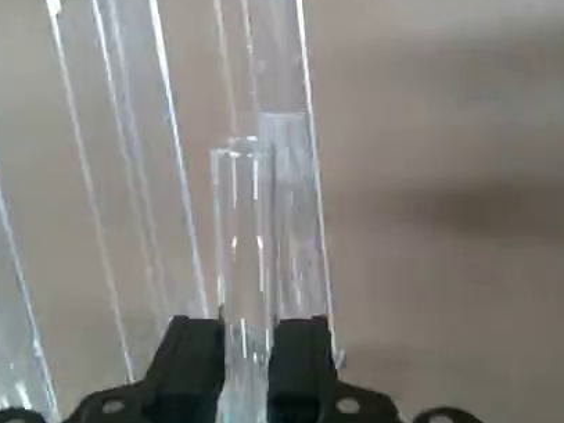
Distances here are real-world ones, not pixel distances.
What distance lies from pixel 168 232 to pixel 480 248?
24.3 centimetres

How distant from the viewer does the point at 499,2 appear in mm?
286

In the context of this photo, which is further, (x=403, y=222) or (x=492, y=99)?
(x=403, y=222)

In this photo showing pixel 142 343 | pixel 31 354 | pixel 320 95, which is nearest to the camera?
pixel 320 95

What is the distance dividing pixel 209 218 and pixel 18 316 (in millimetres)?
281

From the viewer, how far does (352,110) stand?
1.126 ft

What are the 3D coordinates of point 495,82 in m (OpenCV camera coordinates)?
(0.122, -0.074, 0.302)

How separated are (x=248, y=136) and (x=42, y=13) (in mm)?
207

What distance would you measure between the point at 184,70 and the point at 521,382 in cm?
31.5

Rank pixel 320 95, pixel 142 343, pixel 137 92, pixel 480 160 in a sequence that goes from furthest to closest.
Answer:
pixel 142 343
pixel 137 92
pixel 320 95
pixel 480 160

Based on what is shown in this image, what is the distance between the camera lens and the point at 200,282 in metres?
0.449

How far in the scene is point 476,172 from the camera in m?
0.324

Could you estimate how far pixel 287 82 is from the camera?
355mm

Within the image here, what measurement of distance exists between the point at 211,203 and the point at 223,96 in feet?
0.280

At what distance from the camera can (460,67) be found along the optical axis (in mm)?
307

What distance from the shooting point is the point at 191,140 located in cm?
40.4

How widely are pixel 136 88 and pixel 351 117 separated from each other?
17.4cm

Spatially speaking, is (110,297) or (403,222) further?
(110,297)

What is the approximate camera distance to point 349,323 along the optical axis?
401 mm

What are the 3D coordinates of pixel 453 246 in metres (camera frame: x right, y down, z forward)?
(0.110, 0.022, 0.346)

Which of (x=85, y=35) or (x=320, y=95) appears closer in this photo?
(x=320, y=95)

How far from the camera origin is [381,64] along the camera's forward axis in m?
0.325

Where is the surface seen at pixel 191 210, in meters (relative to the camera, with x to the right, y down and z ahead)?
(-0.071, -0.002, 0.427)
